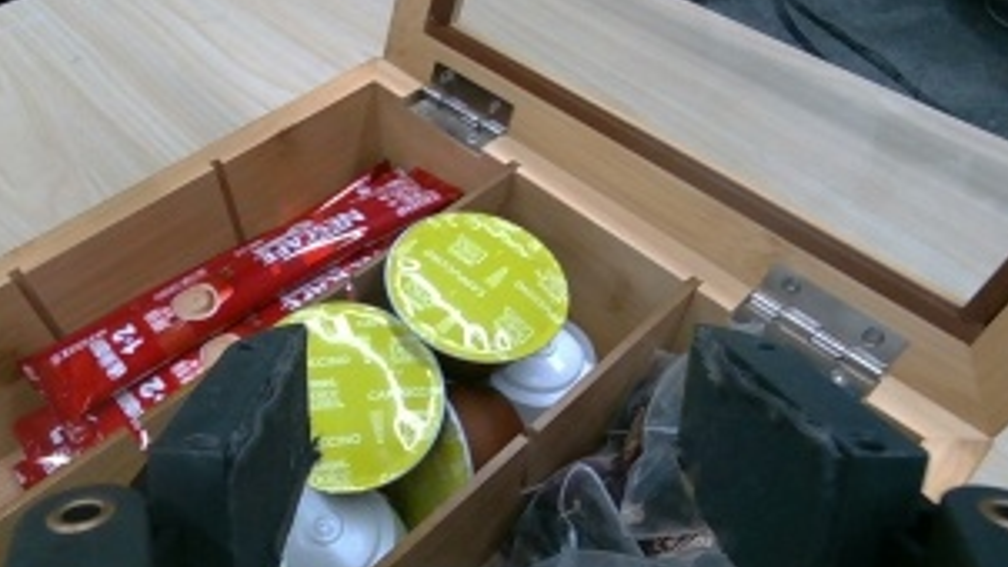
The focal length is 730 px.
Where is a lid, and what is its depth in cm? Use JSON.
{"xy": [475, 281], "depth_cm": 20.7}
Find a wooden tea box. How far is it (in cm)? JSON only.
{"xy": [712, 168], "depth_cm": 21.1}
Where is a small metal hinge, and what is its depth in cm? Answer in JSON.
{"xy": [806, 318], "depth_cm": 19.7}
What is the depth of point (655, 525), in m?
0.179
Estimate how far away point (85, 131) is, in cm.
36.9
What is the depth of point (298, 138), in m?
0.257
